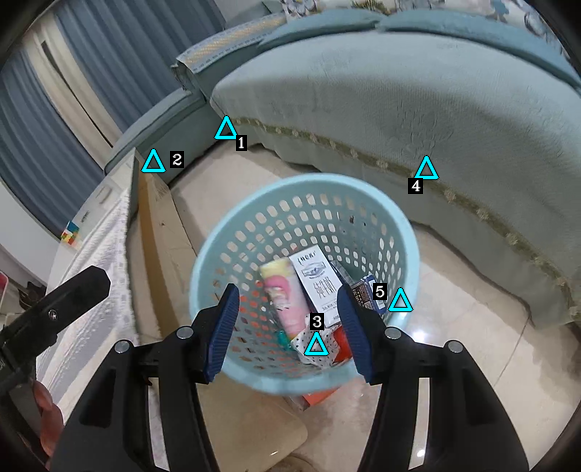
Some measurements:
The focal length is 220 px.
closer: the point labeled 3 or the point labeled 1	the point labeled 3
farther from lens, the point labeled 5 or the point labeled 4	the point labeled 4
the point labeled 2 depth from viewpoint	107.0 cm
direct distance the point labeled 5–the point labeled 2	135.8 cm
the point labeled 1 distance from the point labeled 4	124.7 cm
